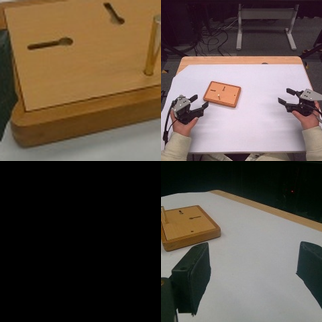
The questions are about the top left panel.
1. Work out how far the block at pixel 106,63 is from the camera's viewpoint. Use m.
It's roughly 0.223 m from the lens.
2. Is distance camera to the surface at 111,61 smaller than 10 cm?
no
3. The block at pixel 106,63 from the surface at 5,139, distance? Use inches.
Approximately 3.2 in.
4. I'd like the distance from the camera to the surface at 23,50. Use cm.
It's roughly 23.0 cm from the lens.
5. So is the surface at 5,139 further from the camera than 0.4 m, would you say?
no
